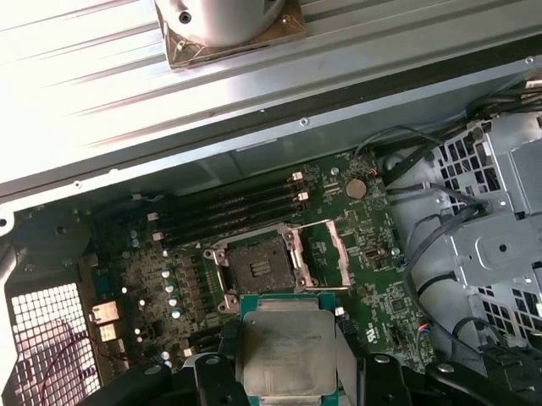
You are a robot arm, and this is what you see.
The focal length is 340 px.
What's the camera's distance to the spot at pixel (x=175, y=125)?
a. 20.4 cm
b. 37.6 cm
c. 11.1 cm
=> b
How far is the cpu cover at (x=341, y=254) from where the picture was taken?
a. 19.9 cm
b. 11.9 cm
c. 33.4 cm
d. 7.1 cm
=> c
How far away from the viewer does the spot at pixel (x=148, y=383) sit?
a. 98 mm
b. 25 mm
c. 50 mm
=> a
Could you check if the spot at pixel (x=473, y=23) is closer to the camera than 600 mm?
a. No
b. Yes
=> b
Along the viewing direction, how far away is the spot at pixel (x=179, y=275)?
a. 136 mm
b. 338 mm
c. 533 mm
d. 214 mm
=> b
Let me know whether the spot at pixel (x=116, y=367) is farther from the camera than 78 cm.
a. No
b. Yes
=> a
